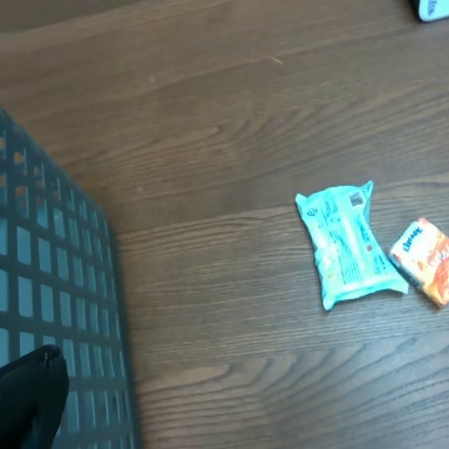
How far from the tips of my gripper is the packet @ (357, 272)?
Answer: 30.7 cm
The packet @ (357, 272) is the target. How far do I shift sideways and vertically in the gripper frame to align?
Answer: right by 8.0 cm / down by 14.1 cm
